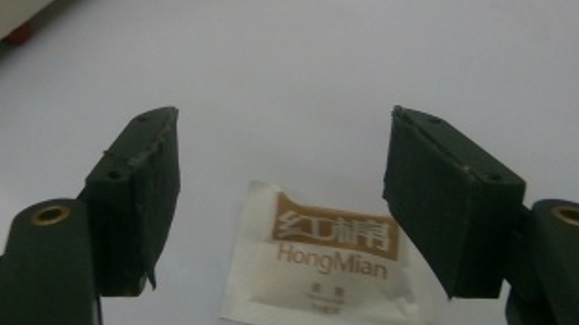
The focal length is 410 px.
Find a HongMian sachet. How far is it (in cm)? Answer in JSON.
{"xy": [328, 263], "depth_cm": 14.3}
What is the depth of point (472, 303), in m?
0.140
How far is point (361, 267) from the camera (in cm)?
14.0
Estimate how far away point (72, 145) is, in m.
0.185
